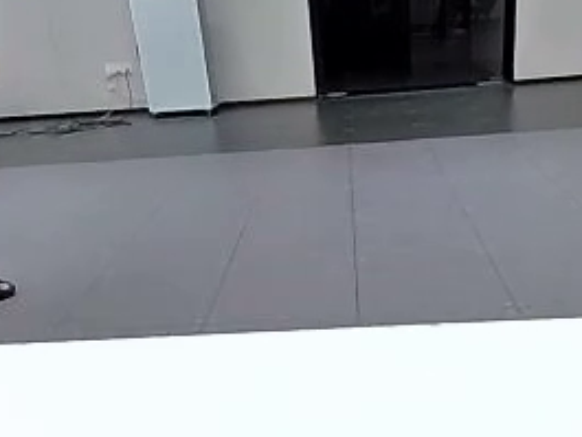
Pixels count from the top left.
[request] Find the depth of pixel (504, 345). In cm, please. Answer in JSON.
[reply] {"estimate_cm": 45.1}
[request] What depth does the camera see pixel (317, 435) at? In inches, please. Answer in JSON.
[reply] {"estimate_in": 15.0}
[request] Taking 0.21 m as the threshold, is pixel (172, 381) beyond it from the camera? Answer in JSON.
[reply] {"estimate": true}
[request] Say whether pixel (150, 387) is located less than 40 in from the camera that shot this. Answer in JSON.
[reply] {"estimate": true}
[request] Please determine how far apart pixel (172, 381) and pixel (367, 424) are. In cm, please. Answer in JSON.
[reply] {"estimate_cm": 14.6}
